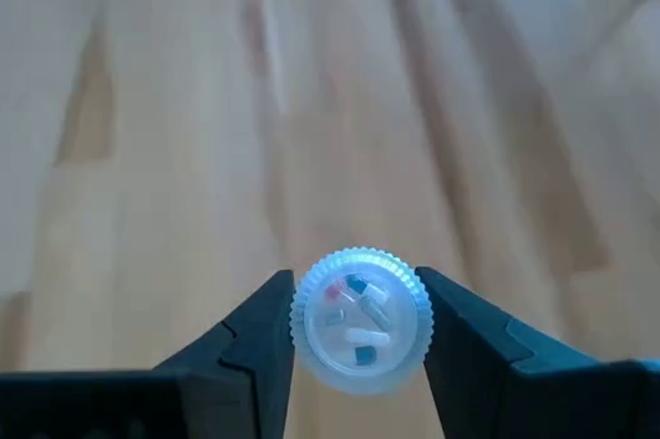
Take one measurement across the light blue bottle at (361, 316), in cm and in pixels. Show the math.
Actual size ≈ 3.2 cm
Endpoints: (361, 248), (361, 393)
Size in the image = 393 − 248 = 145 px
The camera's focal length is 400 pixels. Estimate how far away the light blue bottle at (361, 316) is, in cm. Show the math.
Distance from the camera = focal length × actual size / size in the image = 400 × 3.2 / 145 = 8.8 cm
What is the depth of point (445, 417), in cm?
8.2
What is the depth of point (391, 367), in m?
0.09
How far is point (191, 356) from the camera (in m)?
0.06
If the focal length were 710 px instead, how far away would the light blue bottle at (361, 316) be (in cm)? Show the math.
Distance from the camera = focal length × actual size / size in the image = 710 × 3.2 / 145 = 15.7 cm
